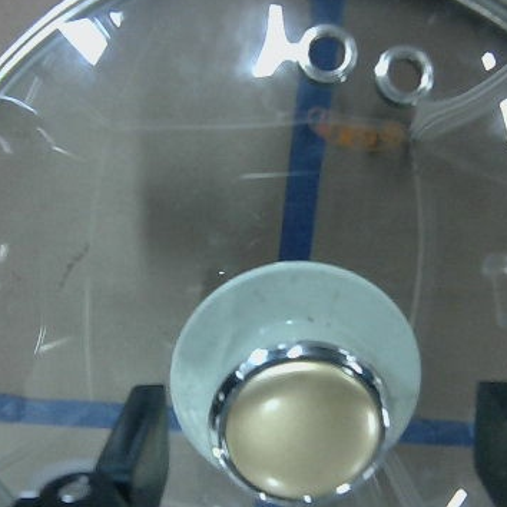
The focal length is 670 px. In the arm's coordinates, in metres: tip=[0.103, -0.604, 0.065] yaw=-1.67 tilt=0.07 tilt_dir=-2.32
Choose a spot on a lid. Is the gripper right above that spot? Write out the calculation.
Lid: at (248, 102)
Spot straight below the gripper: (322, 416)
Gap right in the picture ≈ -0.016 m
Gap up in the picture ≈ 0.072 m
Picture right, in the arm's axes = (cos(yaw), sin(yaw)) = (cos(-1.67), sin(-1.67)) = (-0.099, -0.995)
Picture up, in the arm's axes = (-sin(yaw), cos(yaw)) = (0.995, -0.099)
Move = gap right · picture right + gap up · picture up = -0.016 · (-0.099, -0.995) + 0.072 · (0.995, -0.099) = (0.073, 0.009) m
Goal = tip + move = (0.103, -0.604) + (0.073, 0.009) = (0.176, -0.595) m
Distance to move = √(0.073² + 0.009²) = 0.074 m
Lined up (within 0.02 m)? 0.074 ≥ 0.02, so no
